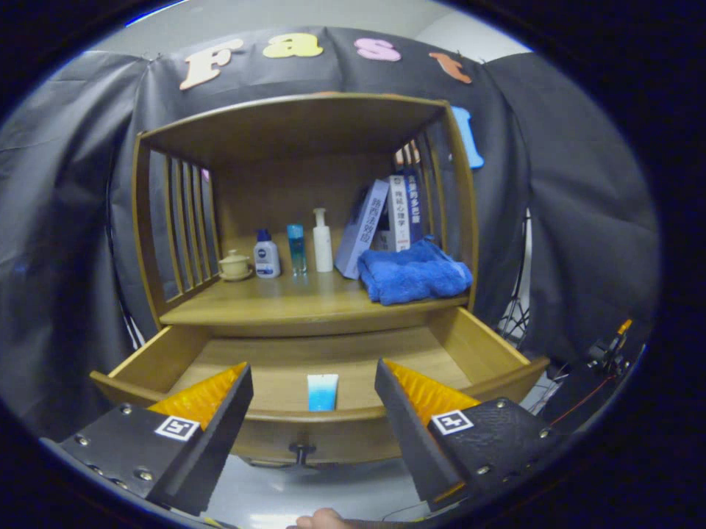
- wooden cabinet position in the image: <309, 220>
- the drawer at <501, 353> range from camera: 25.1 cm
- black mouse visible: no
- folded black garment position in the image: no folded black garment in view
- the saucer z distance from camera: 56.1 cm
